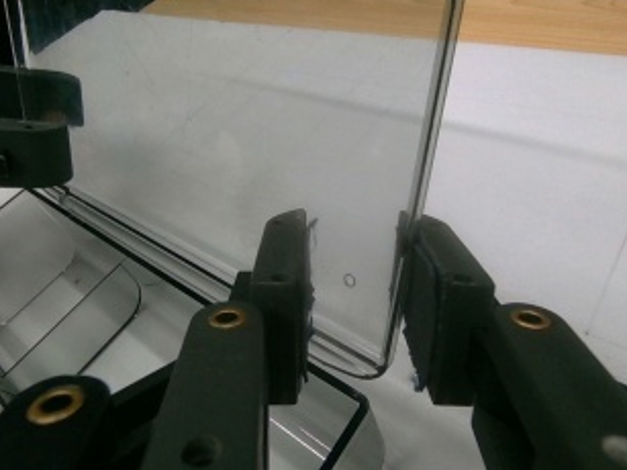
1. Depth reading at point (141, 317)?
7.4 inches
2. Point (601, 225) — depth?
6.2 inches
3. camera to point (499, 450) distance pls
2.4 inches
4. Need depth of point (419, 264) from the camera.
3.2 inches
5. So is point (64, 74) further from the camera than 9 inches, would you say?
No
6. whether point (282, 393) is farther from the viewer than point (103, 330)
No
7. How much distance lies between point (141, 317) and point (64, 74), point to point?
3.9 inches
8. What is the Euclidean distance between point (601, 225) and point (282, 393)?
5.6 inches
